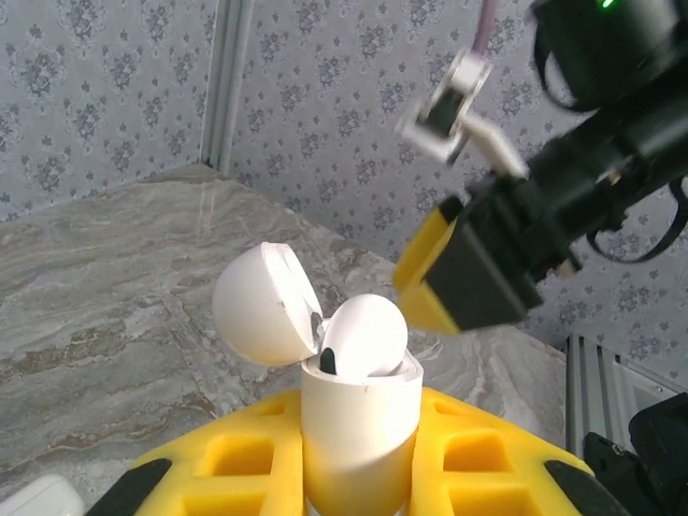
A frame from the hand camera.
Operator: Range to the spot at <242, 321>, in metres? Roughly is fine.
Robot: About 0.07 metres
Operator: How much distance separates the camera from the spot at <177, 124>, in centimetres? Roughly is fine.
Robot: About 73 centimetres
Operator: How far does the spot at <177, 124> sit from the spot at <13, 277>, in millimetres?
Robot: About 387 millimetres
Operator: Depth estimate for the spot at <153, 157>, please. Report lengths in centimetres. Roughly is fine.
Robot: About 71 centimetres
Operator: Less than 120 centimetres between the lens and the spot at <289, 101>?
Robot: Yes
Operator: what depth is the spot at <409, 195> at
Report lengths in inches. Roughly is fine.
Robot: About 28 inches
